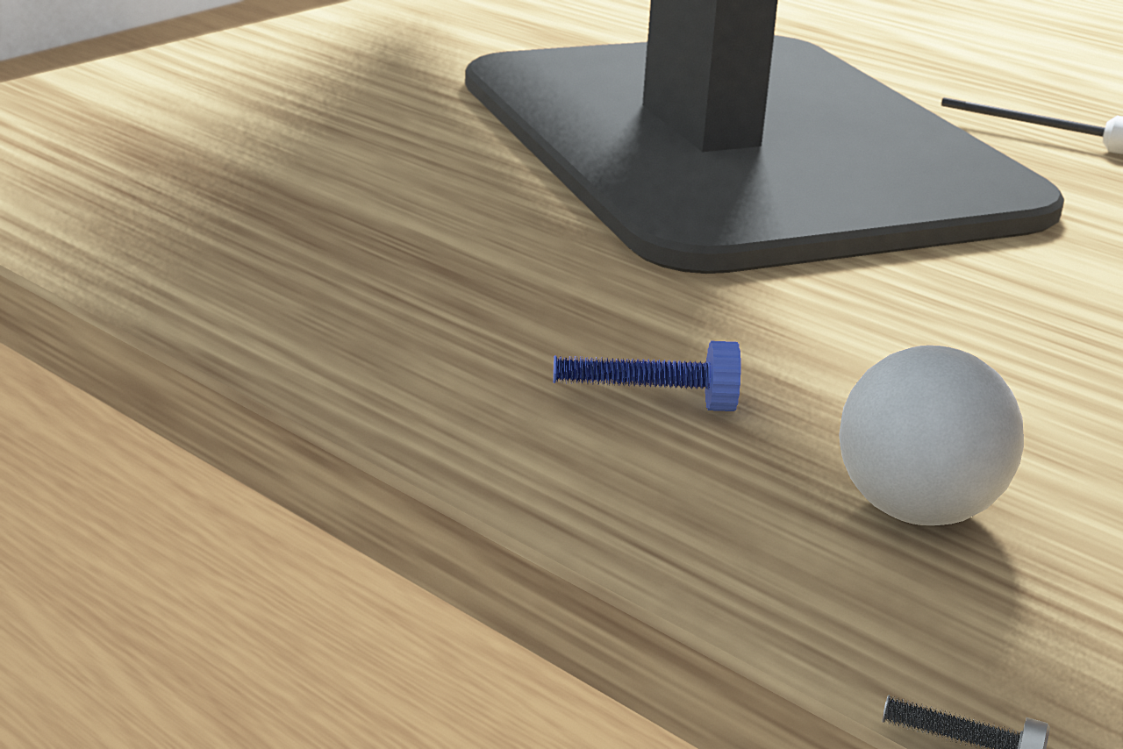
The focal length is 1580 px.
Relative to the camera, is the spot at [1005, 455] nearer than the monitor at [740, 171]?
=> yep
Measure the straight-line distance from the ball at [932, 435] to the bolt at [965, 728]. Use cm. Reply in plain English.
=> The straight-line distance between the ball at [932, 435] and the bolt at [965, 728] is 7.6 centimetres.
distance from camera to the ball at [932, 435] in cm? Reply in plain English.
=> The scene depth at the ball at [932, 435] is 36.5 centimetres.
